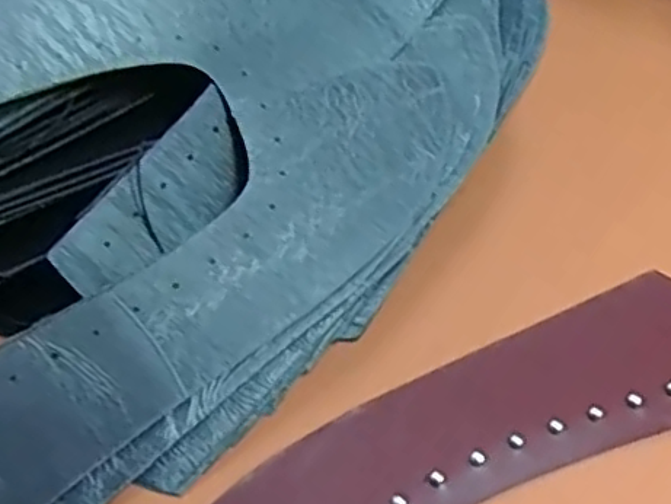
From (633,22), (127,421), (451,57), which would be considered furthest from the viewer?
(633,22)

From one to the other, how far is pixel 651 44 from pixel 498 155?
4.60 inches

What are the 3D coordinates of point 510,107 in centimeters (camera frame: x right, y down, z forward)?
(8.6, -7.1, 41.9)

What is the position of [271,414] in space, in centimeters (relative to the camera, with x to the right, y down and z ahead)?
(-2.4, 6.2, 31.9)

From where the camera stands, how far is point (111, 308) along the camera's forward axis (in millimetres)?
322

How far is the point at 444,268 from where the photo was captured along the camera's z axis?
1.187 feet

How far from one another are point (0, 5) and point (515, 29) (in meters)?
0.25

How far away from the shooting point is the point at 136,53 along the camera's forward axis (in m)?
0.36

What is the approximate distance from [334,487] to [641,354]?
0.442 feet

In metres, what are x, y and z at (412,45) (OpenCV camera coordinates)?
(0.036, -0.095, 0.392)

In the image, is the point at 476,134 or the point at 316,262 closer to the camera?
the point at 316,262

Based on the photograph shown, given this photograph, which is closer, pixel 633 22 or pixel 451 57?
pixel 451 57

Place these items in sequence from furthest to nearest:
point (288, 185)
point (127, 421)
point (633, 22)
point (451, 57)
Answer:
point (633, 22)
point (451, 57)
point (288, 185)
point (127, 421)

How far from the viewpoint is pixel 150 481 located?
0.30 m

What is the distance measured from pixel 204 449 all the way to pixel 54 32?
0.615 feet

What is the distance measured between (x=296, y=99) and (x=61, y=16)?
0.349 feet

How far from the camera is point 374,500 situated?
11.76 inches

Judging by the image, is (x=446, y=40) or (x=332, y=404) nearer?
(x=332, y=404)

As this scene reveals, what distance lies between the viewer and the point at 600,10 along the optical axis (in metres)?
0.46

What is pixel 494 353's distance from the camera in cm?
33.8

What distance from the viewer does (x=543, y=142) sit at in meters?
0.40

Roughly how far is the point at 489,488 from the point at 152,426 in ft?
0.41

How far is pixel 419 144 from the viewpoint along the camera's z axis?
1.204 ft
